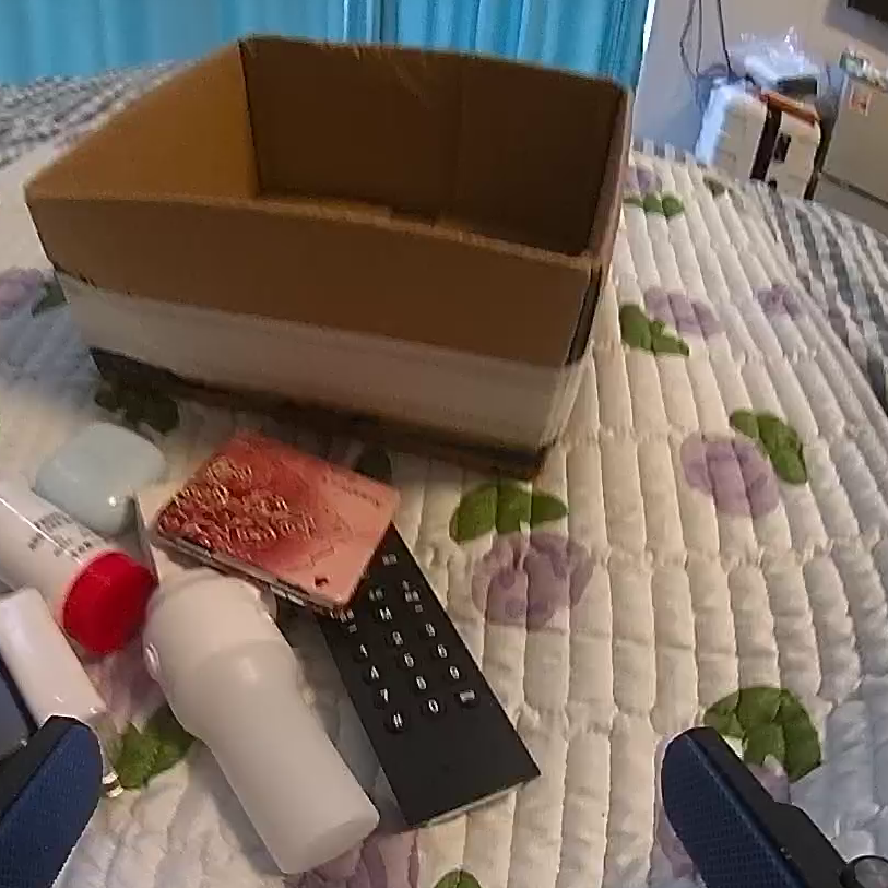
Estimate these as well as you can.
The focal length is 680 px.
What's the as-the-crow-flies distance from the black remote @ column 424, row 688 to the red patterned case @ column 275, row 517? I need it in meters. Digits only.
0.076

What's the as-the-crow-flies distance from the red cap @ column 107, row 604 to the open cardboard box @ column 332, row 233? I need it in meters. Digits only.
0.139

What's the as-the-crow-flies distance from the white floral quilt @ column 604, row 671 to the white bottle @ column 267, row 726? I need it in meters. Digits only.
0.109

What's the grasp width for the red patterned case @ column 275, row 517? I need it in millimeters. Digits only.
71

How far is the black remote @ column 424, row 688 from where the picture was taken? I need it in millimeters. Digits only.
201

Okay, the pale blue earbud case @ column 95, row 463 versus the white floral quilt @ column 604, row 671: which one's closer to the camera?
white floral quilt

